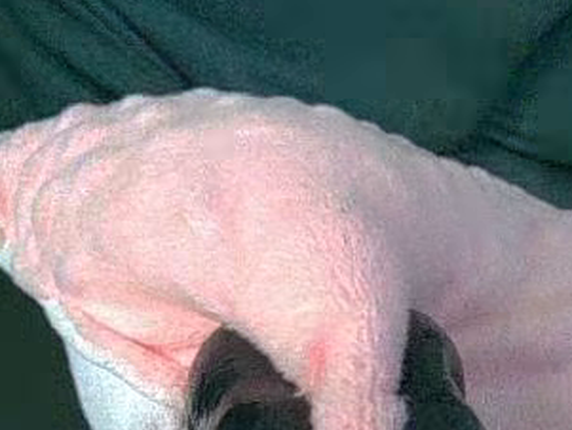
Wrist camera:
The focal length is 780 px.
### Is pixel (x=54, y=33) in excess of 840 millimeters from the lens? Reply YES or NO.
NO

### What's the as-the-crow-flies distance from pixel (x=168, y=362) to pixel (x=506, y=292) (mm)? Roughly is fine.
Somewhere around 59 millimeters.

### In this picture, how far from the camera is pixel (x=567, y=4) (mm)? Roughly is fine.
Close to 631 millimeters.

